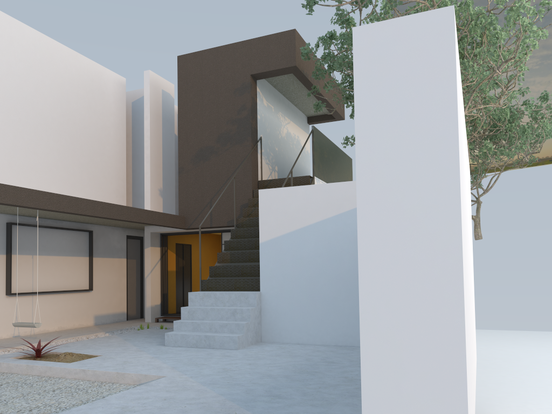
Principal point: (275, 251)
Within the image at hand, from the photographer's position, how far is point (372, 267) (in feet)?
7.67

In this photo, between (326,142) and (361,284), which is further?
(326,142)

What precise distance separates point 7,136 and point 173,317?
4.89 metres

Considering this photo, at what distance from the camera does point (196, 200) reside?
10.00 meters

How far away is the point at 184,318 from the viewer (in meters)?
7.08

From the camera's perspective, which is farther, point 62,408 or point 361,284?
point 62,408

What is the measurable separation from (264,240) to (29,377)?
136 inches

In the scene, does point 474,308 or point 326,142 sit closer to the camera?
point 474,308

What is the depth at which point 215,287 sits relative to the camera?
7506 mm

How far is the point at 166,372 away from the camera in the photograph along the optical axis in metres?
4.92

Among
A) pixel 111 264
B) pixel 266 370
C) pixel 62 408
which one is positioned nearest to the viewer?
pixel 62 408

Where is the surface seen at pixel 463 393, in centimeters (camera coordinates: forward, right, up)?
(216, 85, -64)

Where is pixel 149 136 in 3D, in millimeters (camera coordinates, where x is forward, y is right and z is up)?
(10929, -2915, 2649)

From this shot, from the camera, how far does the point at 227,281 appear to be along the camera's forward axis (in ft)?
24.4

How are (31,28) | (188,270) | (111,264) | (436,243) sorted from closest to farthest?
(436,243)
(31,28)
(111,264)
(188,270)

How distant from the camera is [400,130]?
2.31m

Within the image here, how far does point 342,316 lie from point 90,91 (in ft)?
25.1

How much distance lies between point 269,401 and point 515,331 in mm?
11905

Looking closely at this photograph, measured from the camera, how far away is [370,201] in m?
2.35

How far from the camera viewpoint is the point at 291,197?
270 inches

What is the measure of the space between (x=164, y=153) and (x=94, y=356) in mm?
6500

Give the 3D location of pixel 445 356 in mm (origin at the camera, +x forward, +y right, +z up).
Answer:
(2193, 781, -480)

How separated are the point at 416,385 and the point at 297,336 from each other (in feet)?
15.0
